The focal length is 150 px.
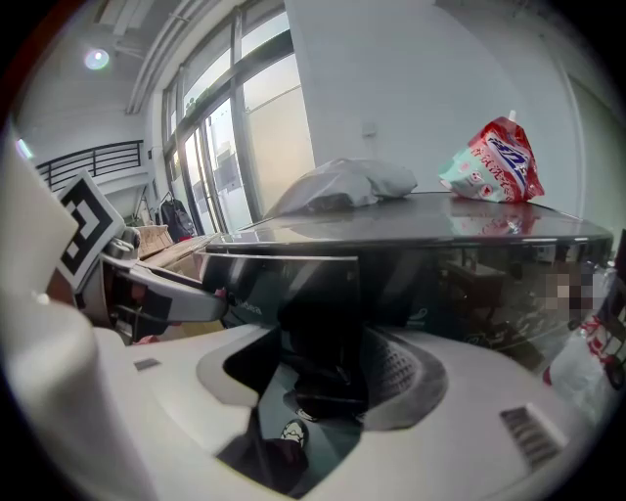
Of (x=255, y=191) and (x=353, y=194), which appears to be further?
(x=255, y=191)

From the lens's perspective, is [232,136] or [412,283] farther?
[232,136]

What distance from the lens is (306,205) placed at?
264 millimetres

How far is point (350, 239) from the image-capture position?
9.6cm

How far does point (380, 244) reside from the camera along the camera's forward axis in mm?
85

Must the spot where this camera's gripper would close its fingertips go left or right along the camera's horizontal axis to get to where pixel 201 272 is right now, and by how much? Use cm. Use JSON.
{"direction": "left", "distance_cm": 11.6}

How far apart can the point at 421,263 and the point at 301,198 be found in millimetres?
242

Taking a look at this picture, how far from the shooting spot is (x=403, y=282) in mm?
79

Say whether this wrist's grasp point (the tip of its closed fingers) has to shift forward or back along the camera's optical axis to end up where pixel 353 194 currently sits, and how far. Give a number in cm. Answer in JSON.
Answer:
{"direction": "forward", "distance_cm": 11.7}

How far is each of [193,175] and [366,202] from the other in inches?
116.23

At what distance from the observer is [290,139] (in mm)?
1193

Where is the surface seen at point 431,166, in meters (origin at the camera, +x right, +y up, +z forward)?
(0.652, 0.479, 0.666)

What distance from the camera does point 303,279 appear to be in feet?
0.305

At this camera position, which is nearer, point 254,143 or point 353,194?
point 353,194

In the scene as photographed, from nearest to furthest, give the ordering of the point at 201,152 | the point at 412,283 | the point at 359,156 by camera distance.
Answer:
the point at 412,283, the point at 359,156, the point at 201,152

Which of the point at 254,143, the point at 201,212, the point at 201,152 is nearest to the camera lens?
the point at 254,143

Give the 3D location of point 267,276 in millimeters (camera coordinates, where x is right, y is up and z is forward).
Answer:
(-38, -20, 103)

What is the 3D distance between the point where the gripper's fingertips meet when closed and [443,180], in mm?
361

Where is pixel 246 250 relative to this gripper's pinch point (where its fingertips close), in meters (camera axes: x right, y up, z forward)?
(-0.055, 0.052, 0.012)

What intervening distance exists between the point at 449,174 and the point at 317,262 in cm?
33.9

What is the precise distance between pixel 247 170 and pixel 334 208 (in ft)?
5.634

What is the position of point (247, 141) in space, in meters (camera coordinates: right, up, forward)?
(-0.815, 1.228, 1.358)

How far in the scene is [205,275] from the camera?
0.417ft

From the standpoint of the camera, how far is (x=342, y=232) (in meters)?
0.105

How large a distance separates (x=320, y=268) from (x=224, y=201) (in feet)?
7.480

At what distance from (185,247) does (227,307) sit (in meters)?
0.576

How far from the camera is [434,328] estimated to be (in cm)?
8.0
